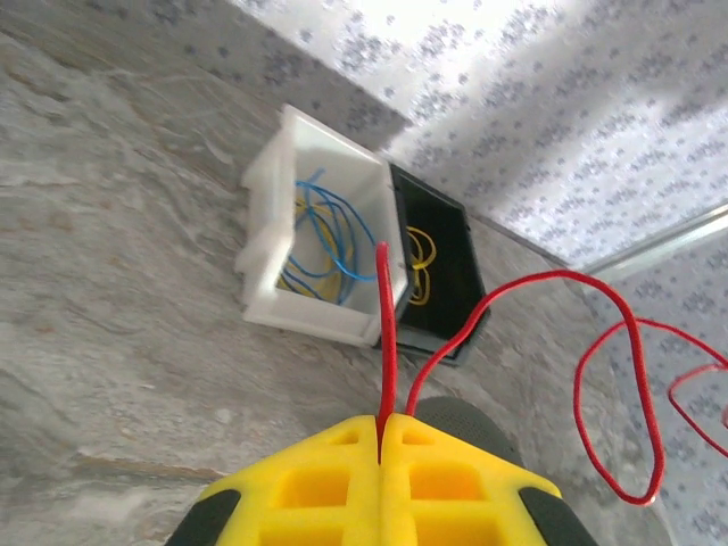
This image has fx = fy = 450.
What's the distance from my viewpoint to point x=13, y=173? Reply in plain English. Close to 0.284m.
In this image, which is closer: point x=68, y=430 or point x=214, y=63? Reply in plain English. Point x=68, y=430 is closer to the camera.
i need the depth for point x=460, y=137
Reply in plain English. It's roughly 0.595m from the lens.
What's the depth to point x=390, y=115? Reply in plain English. Depth: 0.552m.
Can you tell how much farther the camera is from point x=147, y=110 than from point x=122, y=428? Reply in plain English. by 0.115m
